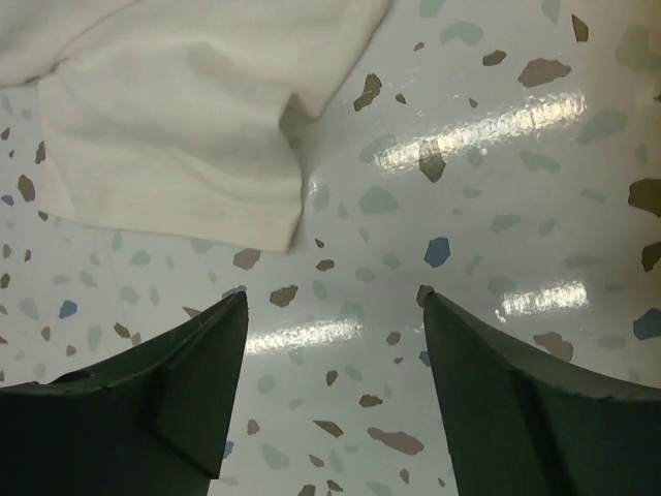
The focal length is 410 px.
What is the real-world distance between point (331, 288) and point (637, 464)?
0.592ft

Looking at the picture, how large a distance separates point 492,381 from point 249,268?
174 mm

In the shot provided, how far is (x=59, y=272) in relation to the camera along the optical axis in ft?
0.921

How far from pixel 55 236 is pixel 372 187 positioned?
0.225 metres

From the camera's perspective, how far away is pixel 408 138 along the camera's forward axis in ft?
0.665

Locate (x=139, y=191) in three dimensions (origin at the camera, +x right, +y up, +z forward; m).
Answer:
(-0.124, 0.039, 0.253)

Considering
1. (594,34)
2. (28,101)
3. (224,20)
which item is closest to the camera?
(594,34)

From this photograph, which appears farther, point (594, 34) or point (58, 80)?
point (58, 80)

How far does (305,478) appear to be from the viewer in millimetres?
246

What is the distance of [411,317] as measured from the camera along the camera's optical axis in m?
0.214

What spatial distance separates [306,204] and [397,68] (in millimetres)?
83

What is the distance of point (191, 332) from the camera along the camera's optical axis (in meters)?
0.103

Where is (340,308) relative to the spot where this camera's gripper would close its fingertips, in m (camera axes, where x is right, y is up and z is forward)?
(0.002, -0.012, 0.075)

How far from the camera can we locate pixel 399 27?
197mm

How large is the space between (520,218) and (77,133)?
0.271 metres

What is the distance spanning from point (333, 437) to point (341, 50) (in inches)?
8.40

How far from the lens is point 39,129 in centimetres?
26.9

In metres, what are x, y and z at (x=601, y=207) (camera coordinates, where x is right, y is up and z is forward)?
(0.119, 0.021, 0.182)

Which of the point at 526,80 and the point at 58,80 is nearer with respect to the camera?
the point at 526,80

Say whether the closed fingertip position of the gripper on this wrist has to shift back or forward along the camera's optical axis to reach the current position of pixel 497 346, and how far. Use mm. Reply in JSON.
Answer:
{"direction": "back", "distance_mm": 56}

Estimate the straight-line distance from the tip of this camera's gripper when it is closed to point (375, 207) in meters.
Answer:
0.078

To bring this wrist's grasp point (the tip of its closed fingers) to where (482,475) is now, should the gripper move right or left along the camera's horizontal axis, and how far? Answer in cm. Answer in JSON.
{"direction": "right", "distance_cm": 3.5}

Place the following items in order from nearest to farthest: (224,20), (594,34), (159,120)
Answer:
(594,34) → (224,20) → (159,120)

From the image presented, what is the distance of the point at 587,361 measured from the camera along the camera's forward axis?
0.192 m

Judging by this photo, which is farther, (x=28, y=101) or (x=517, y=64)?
(x=28, y=101)

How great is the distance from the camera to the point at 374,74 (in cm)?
20.3

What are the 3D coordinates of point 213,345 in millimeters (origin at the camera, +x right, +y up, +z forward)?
(-34, -25, 110)
